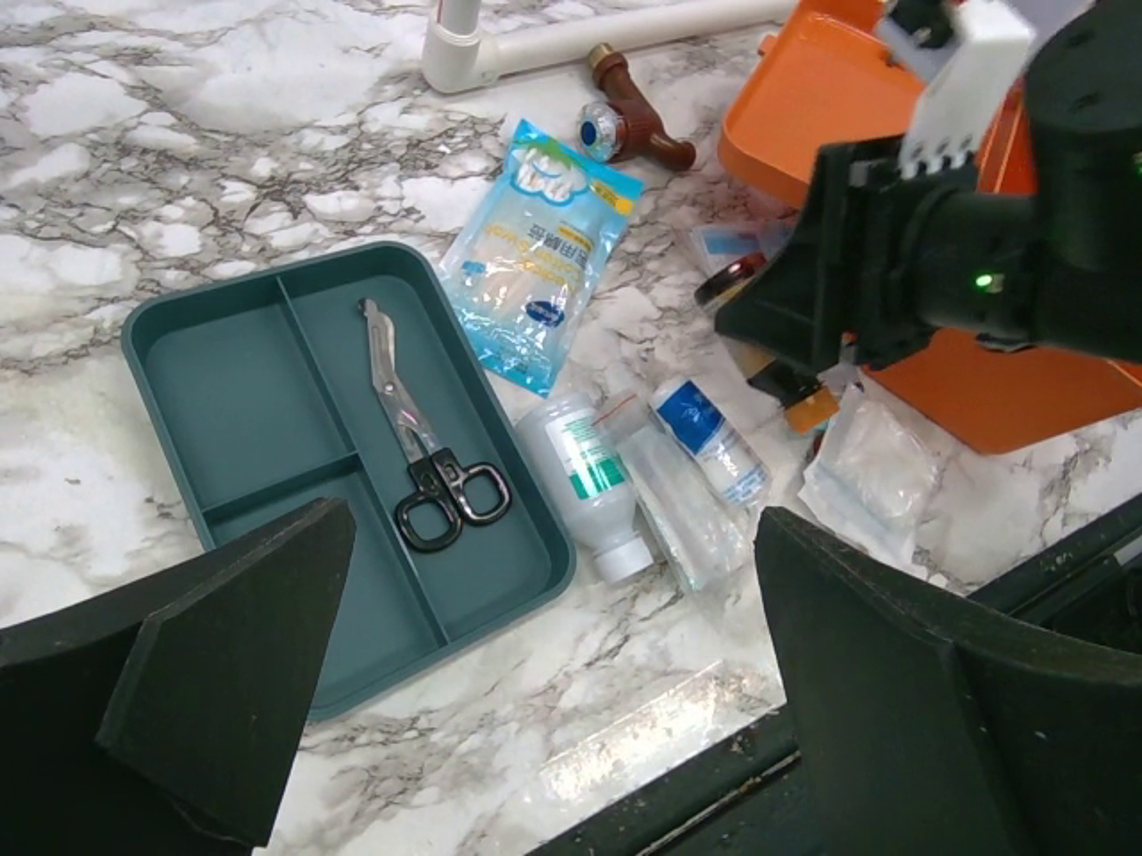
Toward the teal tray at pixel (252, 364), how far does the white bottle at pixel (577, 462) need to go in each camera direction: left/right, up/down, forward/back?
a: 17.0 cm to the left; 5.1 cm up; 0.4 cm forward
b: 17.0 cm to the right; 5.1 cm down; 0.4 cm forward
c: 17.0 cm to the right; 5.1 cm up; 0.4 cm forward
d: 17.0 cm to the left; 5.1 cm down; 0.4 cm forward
a
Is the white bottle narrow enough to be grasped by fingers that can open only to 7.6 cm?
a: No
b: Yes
b
